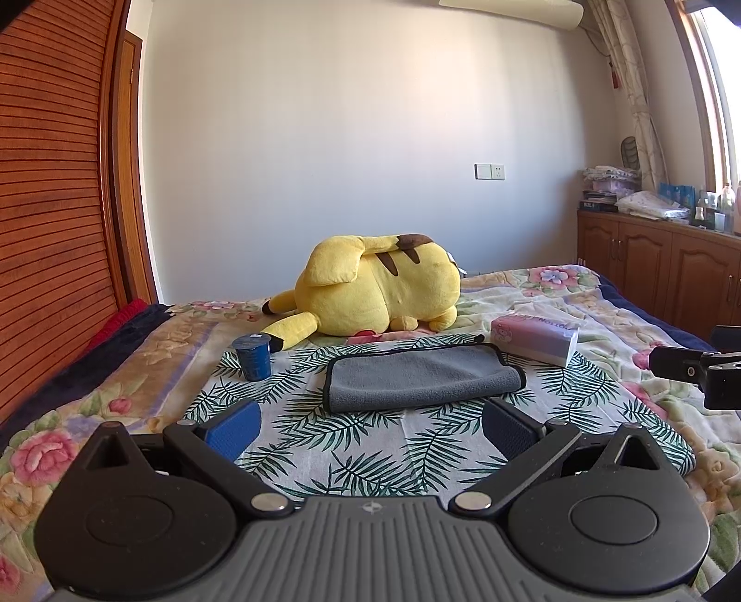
> Should the camera swing right or left to carry the pink tissue pack away from the centre of the view?
left
> Reading the image from its right edge, does the pink tissue pack come later than the yellow plush toy?
no
